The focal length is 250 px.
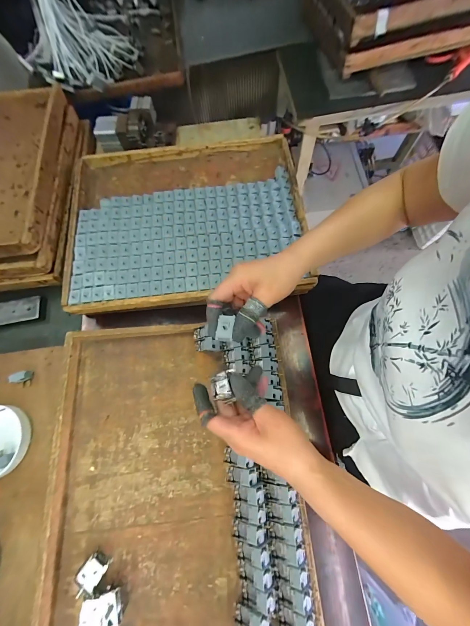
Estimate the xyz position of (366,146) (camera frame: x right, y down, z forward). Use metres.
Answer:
(0.601, -0.766, 1.132)

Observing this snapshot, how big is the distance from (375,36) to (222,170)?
18.35 inches

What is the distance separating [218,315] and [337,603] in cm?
47.5

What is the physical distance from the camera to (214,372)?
0.48 metres

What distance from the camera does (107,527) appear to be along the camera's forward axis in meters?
0.39

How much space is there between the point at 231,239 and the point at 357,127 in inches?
26.04

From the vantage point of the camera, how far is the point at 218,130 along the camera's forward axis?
2.323 ft

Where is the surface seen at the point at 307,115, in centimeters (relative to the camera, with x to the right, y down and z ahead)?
(18.7, -50.8, 63.4)

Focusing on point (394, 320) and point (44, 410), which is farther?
point (44, 410)

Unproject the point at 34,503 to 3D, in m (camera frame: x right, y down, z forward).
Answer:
(-0.340, 0.323, 0.419)

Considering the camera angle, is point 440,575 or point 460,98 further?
point 460,98

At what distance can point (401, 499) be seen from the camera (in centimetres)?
34.4

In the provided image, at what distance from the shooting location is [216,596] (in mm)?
369

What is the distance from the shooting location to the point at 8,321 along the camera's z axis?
0.53 metres

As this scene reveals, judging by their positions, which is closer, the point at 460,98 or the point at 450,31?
the point at 450,31

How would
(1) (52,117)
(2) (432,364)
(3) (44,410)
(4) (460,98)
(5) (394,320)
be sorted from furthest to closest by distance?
1. (4) (460,98)
2. (1) (52,117)
3. (3) (44,410)
4. (5) (394,320)
5. (2) (432,364)

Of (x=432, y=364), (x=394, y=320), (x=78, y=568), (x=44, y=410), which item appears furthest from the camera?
(x=44, y=410)

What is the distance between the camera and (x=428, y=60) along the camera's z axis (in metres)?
0.63

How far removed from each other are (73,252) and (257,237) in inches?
14.83

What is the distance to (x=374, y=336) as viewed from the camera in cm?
30.7

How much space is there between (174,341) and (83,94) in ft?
2.35

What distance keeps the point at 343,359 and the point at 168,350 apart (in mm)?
321

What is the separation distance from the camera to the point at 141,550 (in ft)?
1.26
